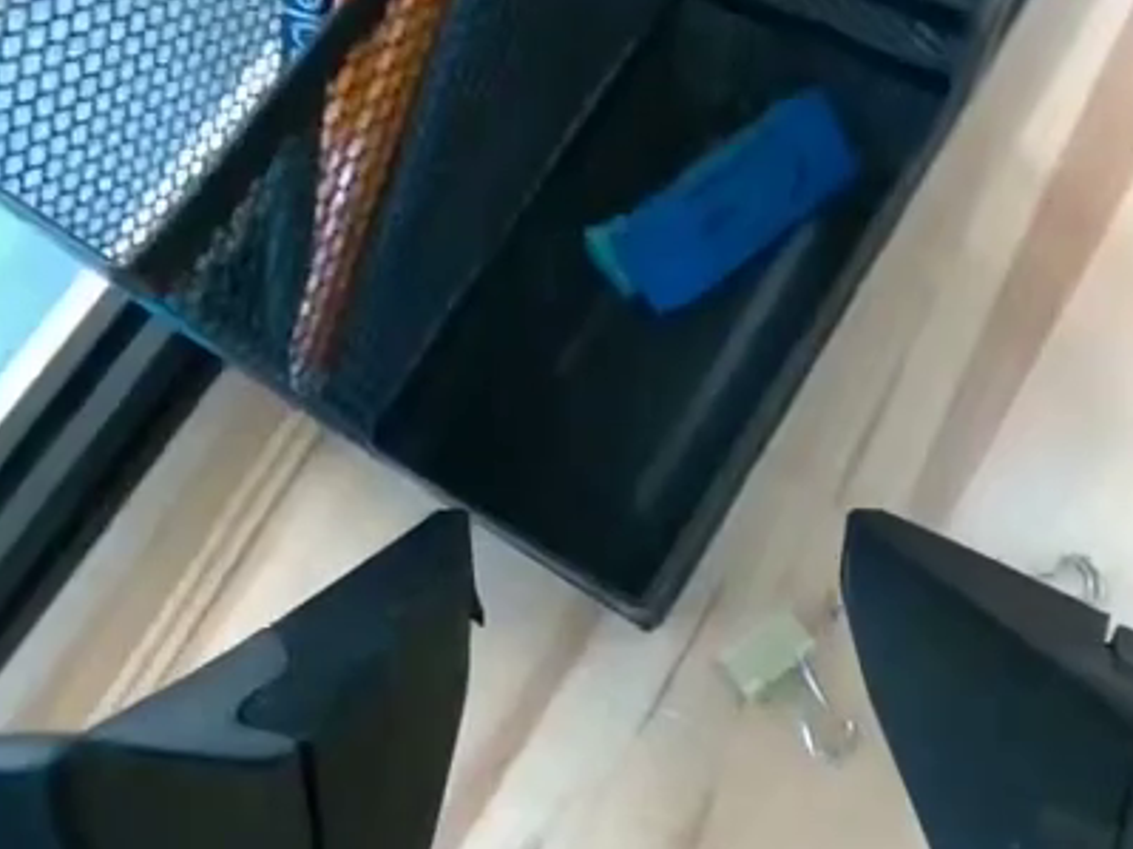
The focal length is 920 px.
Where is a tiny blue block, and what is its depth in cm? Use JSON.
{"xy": [722, 200], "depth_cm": 17.9}
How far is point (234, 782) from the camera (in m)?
0.048
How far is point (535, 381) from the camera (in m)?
0.183
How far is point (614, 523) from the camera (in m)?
0.172
